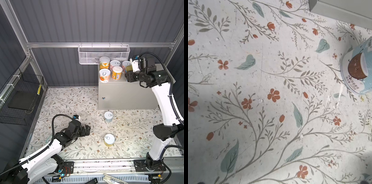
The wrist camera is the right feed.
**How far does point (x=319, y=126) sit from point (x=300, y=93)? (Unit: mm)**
It's about 49mm.

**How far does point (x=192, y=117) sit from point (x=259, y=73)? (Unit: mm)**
It's about 87mm.

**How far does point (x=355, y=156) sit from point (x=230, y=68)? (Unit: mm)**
It's about 209mm.

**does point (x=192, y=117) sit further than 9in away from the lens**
no

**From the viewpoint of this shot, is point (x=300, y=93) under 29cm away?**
yes

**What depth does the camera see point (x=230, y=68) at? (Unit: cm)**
Looks like 18.1cm.

